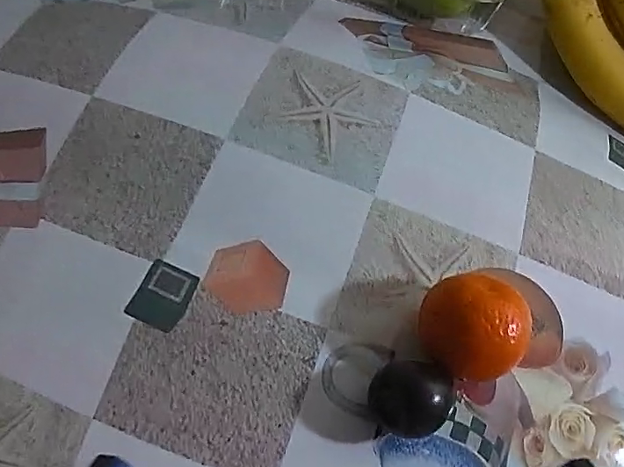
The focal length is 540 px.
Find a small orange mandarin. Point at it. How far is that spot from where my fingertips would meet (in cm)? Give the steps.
Where the fingertips would meet: at (338, 446), depth ≈ 13.1 cm
Small orange mandarin: at (474, 319), depth ≈ 17.3 cm
Forward = object depth − fingertip depth = 17.3 − 13.1 = 4.2 cm
Right of the fingertips ≈ 4.4 cm
Down from the fingertips ≈ -3.0 cm
Straight-line distance = √(forward² + right² + down²) = √(4.2² + 4.4² + (-3.0)²) = 6.8 cm
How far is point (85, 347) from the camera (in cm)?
17.8
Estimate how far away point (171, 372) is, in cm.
18.1
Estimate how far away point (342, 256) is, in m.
0.209
